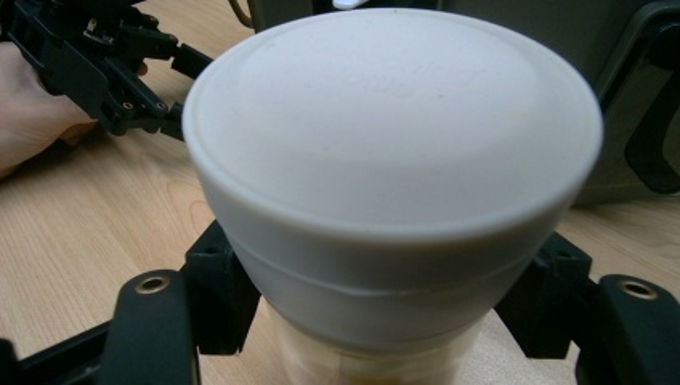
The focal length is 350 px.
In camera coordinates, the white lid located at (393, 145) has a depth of 0.052 m.
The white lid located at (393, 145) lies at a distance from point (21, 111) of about 0.235 m.
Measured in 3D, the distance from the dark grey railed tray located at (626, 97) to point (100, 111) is 0.240 m.
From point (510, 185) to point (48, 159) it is 0.288 m.
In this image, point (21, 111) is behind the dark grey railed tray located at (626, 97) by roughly 0.062 m.
